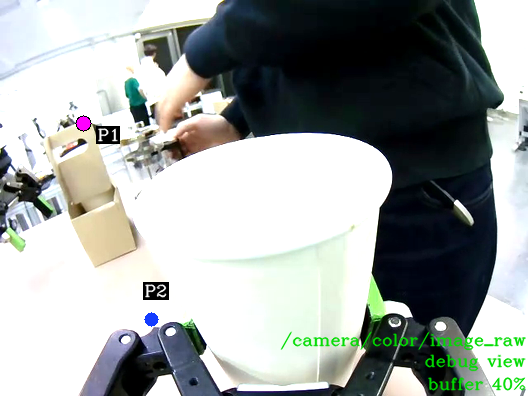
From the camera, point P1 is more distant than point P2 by 129 mm.
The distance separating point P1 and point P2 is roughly 351 mm.
